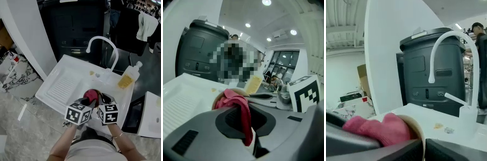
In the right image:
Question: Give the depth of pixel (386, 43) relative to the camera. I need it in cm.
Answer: 75.2cm

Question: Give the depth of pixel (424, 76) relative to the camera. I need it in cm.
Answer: 66.9cm

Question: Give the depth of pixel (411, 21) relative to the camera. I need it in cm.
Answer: 203.8cm

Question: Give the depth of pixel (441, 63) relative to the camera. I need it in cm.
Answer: 58.4cm

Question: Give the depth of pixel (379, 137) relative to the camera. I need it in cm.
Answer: 7.4cm

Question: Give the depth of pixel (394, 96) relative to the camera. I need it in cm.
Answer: 78.1cm

